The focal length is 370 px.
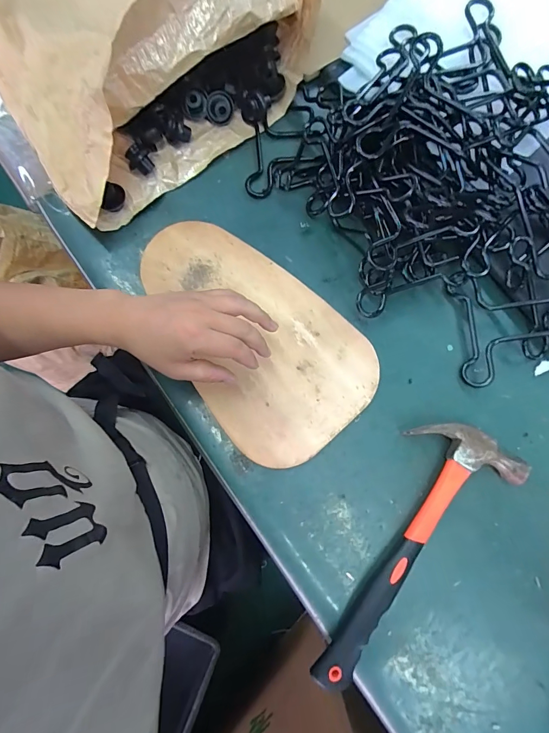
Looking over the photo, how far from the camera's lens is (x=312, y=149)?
1.742ft

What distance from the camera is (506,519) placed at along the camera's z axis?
0.450 metres

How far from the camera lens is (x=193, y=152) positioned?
1.744ft

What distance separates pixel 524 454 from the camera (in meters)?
0.463

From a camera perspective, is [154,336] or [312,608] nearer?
[154,336]

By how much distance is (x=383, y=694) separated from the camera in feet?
1.366

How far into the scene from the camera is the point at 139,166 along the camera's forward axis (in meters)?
0.511

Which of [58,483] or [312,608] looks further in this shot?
[312,608]

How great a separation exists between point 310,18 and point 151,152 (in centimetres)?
29.7

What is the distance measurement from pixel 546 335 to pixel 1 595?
0.565 meters

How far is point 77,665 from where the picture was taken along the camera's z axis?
0.189 meters

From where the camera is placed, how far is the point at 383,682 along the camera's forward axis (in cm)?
41.7

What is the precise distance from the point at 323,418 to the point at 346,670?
0.274 m

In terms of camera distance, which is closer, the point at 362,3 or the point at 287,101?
the point at 287,101

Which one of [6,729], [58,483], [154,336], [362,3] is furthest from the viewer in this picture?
[362,3]

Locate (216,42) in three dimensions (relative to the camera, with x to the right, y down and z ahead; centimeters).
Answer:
(-7.2, -40.0, 45.7)

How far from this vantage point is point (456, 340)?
19.49 inches

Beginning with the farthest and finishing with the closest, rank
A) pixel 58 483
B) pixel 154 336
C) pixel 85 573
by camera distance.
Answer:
pixel 154 336, pixel 58 483, pixel 85 573

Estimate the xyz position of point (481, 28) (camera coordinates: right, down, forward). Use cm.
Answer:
(27.4, -44.7, 48.9)

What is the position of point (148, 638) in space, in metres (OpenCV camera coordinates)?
(-0.084, 0.182, 0.246)

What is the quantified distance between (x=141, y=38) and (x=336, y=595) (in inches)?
26.84

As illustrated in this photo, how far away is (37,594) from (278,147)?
58.4 centimetres

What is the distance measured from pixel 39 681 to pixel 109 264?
17.45 inches
